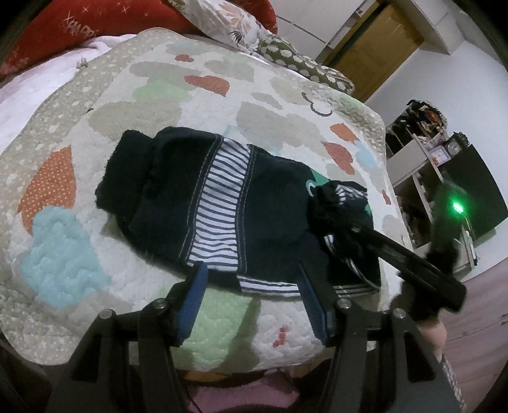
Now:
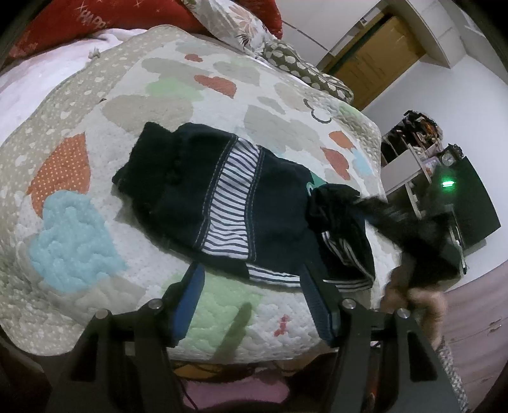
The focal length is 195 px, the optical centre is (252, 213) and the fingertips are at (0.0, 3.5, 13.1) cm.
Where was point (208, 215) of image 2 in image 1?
[193, 225]
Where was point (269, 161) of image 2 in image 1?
[262, 161]
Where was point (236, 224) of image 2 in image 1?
[226, 233]
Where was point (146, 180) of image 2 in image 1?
[124, 192]
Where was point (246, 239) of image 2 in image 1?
[236, 249]
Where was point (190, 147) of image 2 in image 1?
[165, 154]
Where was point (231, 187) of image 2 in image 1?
[219, 193]
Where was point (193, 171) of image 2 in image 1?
[172, 179]
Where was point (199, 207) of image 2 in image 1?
[183, 217]
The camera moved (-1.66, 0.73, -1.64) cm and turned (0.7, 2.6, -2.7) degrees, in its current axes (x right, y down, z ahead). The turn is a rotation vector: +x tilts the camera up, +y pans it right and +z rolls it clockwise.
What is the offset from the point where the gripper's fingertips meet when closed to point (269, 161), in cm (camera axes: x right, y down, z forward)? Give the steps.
In image 1: (262, 161)
Lens distortion: small
With the camera's turn undone = (262, 161) rotated by (-0.7, -2.6, 2.7) degrees = (255, 164)
Disparity in x = 255 - 269 = -14 px
Pixels from centre = 255 - 252 = 3 px
Depth = (focal length × move right - pixels from centre × move ahead) / disparity = (195 × (-1.66) - 3 × (-1.64)) / (-14) = (-323.7 - (-4.92)) / (-14) = -318.78 / (-14) = 22.8 cm
Right of the camera ≈ 2.0 cm
Down from the camera ≈ -6.3 cm
From the fingertips = (right, down, depth) - fingertips = (2.0, -6.3, 22.8) - (0.0, 3.5, 13.1) = (2.0, -9.8, 9.7) cm
If I closed now, would that point be between the fingertips? no
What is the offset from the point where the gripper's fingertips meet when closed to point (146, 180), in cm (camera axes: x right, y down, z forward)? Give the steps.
In image 1: (124, 192)
Lens distortion: too large to triangulate
Depth ≈ 13.2 cm
Right of the camera ≈ -8.0 cm
Down from the camera ≈ -2.6 cm
From the fingertips = (right, down, depth) - fingertips = (-8.0, -2.6, 13.2) - (0.0, 3.5, 13.1) = (-8.0, -6.1, 0.1) cm
If I closed now, would that point be between the fingertips? no
